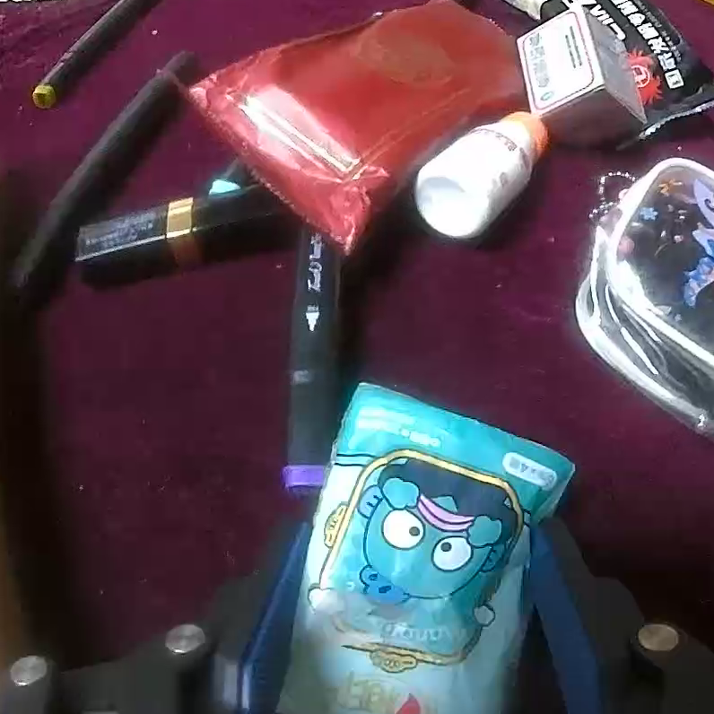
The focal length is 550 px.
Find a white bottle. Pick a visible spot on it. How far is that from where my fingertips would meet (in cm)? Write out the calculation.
Where the fingertips would meet: pixel (420, 529), depth ≈ 13.1 cm
White bottle: pixel (478, 178), depth ≈ 15.8 cm
Forward = object depth - fingertip depth = 15.8 - 13.1 = 2.7 cm
Right of the fingertips ≈ 1.7 cm
Down from the fingertips ≈ -9.8 cm
Total distance = sqrt(forward^2 + right^2 + down^2) = sqrt(2.7^2 + 1.7^2 + (-9.8)^2) = 10.3 cm
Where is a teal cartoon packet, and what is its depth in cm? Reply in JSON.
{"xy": [423, 571], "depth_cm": 10.1}
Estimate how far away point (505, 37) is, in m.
0.21
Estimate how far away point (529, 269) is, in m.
0.18
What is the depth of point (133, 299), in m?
0.16
